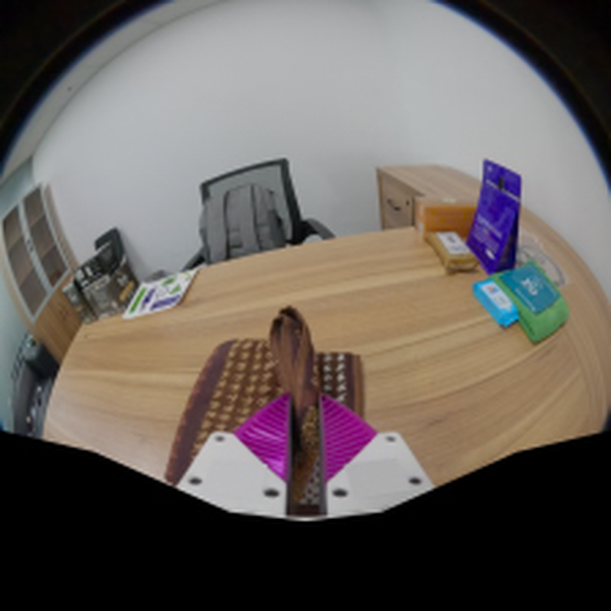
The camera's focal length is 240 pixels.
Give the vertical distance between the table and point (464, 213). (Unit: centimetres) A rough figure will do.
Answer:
6 centimeters.
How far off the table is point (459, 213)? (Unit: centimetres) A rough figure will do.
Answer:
6 centimeters.
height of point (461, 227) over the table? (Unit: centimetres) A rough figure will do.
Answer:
3 centimeters.
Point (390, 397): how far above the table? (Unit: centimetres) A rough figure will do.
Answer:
0 centimeters.
